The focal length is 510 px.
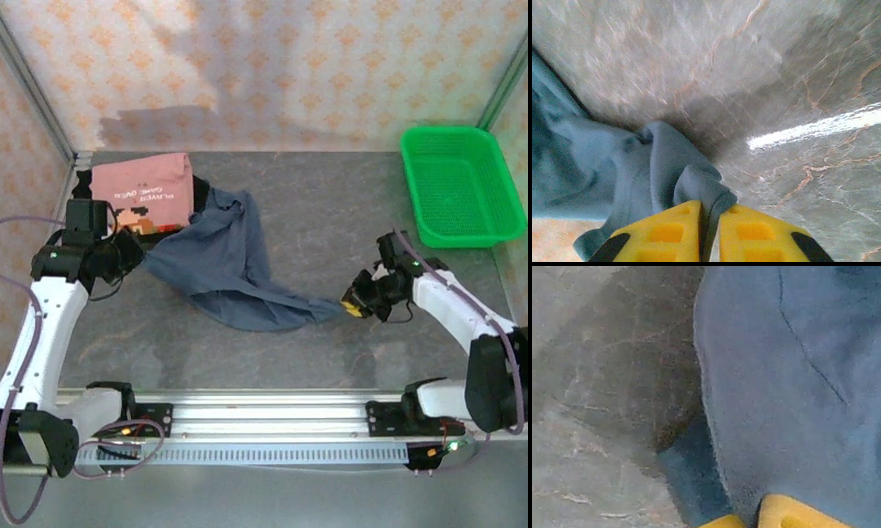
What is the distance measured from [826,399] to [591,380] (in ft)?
0.402

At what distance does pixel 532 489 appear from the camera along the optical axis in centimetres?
27.1

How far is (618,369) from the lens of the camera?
10.98 inches

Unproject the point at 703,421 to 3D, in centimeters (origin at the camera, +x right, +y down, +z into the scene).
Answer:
(-0.1, 1.4, 30.2)

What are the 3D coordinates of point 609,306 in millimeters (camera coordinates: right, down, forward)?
(-51, -48, 272)

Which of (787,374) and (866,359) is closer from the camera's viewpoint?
(787,374)

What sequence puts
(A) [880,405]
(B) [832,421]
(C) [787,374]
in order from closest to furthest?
(C) [787,374]
(B) [832,421]
(A) [880,405]

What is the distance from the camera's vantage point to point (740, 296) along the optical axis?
20.5 centimetres

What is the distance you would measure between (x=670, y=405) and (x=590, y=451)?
0.049 m

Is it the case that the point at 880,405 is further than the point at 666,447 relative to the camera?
No

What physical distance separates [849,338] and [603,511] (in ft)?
0.527

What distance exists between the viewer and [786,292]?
22.4cm

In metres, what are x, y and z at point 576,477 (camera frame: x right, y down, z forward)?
(-0.068, 0.041, 0.279)

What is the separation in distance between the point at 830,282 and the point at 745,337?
0.191ft

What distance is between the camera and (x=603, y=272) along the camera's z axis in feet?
0.879

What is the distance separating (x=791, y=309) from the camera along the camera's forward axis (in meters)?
0.229

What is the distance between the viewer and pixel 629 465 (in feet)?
0.948

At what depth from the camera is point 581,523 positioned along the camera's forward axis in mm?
283

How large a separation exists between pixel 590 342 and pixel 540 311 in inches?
1.16

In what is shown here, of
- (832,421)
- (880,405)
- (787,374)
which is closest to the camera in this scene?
(787,374)

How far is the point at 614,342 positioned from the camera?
10.86 inches

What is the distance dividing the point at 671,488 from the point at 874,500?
0.372ft

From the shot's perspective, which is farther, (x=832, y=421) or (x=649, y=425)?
(x=649, y=425)
